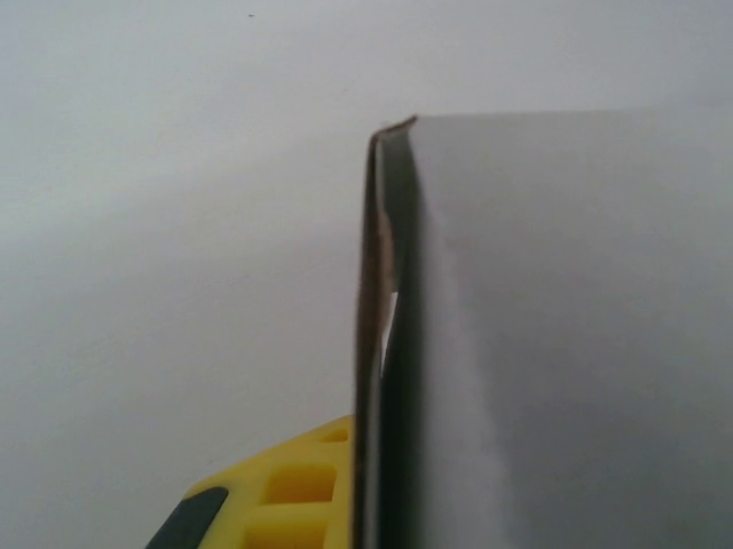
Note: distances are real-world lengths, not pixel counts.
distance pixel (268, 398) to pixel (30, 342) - 72 millimeters
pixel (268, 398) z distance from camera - 126 millimeters
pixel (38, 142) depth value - 171 millimeters
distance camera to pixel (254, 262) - 150 millimeters
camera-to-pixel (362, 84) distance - 204 millimeters
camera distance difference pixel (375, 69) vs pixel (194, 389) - 84 millimeters
